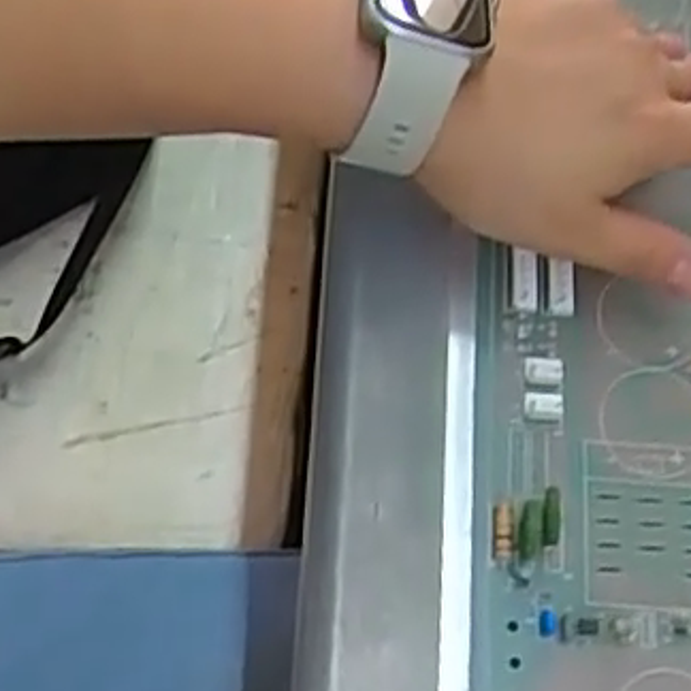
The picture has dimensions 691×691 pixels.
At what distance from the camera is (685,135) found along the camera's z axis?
1.211 feet

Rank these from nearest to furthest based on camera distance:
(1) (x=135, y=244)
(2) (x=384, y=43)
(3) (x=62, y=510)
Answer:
(2) (x=384, y=43), (3) (x=62, y=510), (1) (x=135, y=244)

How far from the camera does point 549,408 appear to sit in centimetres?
38.6

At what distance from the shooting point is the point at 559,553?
0.37m

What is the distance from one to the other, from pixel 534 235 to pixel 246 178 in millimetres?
309

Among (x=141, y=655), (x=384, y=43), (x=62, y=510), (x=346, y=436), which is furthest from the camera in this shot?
(x=62, y=510)

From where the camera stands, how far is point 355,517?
0.36m

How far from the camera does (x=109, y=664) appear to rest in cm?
48.3

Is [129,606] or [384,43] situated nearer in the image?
[384,43]

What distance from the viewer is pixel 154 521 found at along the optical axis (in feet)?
1.94

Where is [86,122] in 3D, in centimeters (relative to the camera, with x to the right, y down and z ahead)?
(-7.6, -6.6, 36.3)

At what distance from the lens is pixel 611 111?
0.35m

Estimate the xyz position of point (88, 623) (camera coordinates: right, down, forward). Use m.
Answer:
(-0.100, 0.109, 0.492)

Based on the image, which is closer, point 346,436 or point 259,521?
point 346,436

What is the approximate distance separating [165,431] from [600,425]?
0.28m

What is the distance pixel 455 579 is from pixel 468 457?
41 mm

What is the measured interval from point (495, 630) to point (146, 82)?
0.19 m

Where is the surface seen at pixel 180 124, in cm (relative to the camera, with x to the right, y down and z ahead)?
(-4.9, -6.5, 36.2)

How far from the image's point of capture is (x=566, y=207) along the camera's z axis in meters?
0.36

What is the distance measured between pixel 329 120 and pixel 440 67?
0.04m

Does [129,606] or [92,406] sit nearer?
[129,606]

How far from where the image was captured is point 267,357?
0.64 meters

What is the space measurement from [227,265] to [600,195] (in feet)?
1.04
